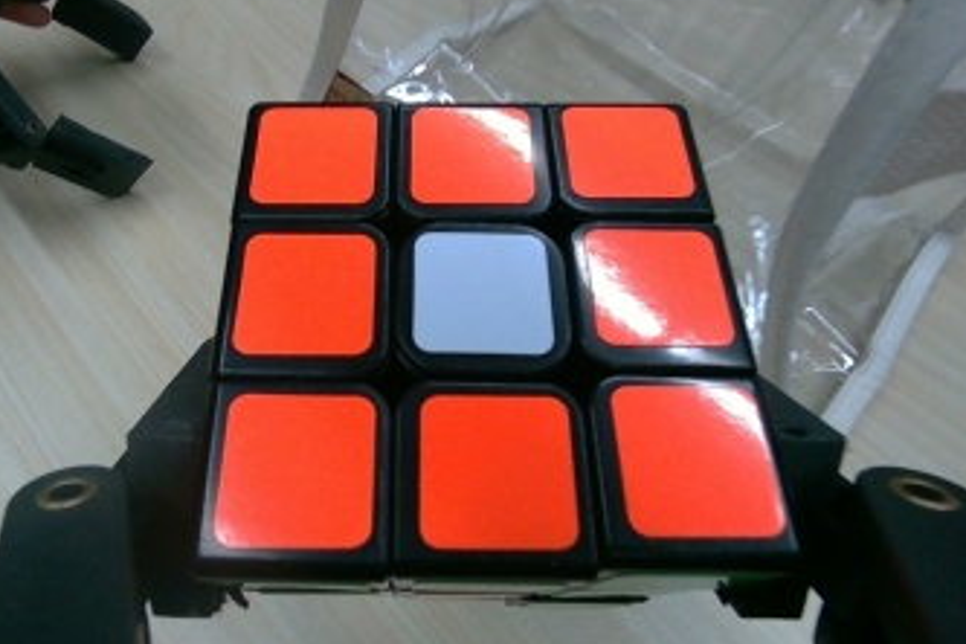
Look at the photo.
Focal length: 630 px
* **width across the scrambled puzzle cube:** 6 centimetres
